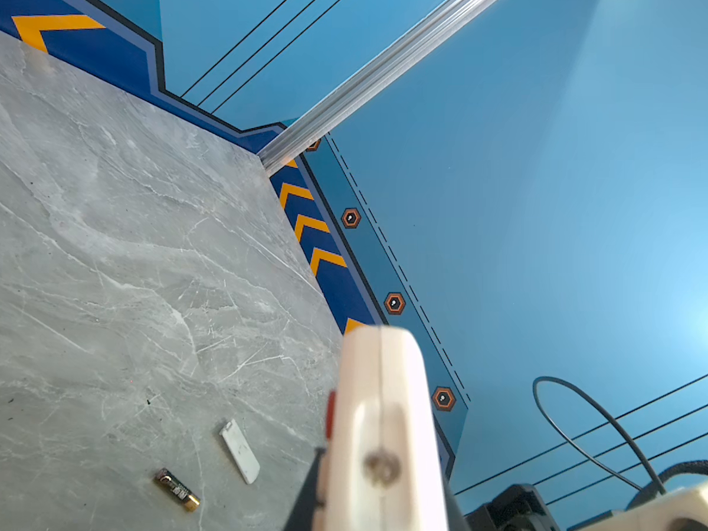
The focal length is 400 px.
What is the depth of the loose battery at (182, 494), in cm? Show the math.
Real size ≈ 4.6 cm
Edge pixels: (157, 473), (197, 508)
Size in the image = sqrt((197 - 157)^2 + (508 - 473)^2) = 53 px
Depth = focal length * real size / size in the image = 400 * 4.6 / 53 = 34.7 cm
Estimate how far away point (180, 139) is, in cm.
63.0
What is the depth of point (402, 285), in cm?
81.8
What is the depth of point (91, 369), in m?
0.330
